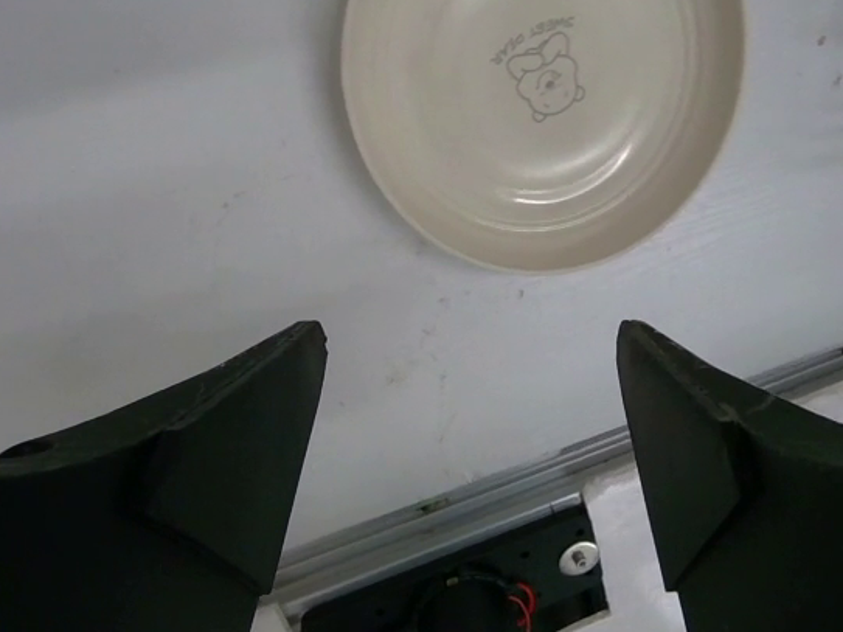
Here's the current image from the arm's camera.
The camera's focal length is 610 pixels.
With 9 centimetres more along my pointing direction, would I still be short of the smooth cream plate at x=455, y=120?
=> yes
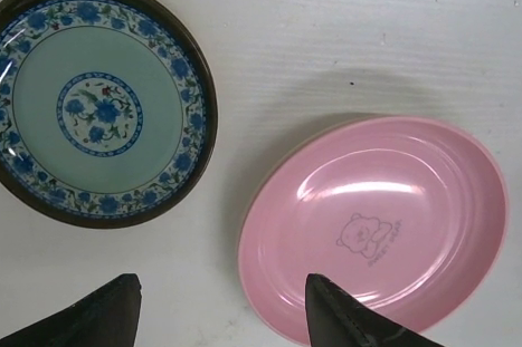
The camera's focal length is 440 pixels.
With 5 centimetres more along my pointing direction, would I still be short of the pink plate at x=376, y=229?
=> yes
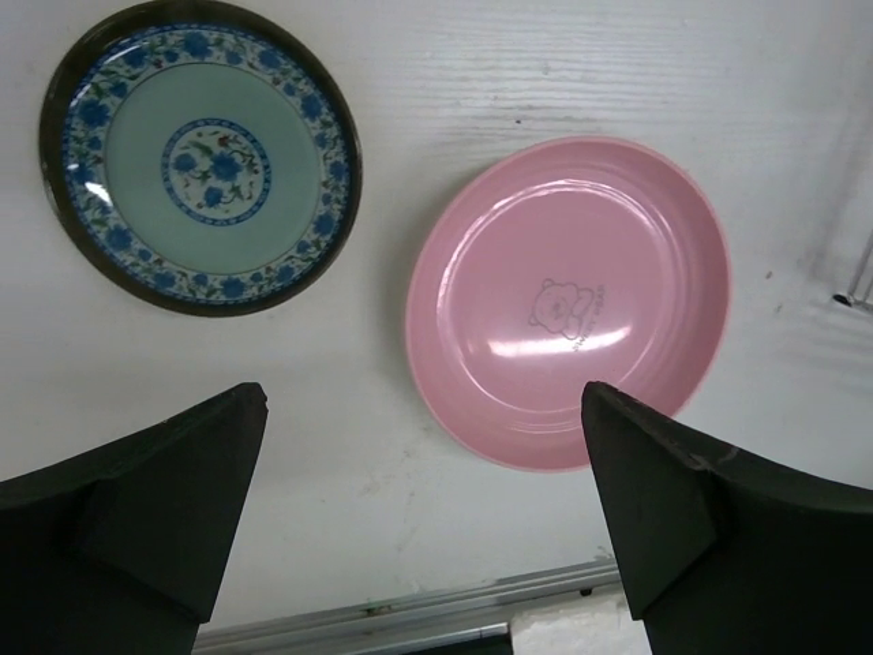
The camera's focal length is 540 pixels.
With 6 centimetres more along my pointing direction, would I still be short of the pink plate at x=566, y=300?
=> yes
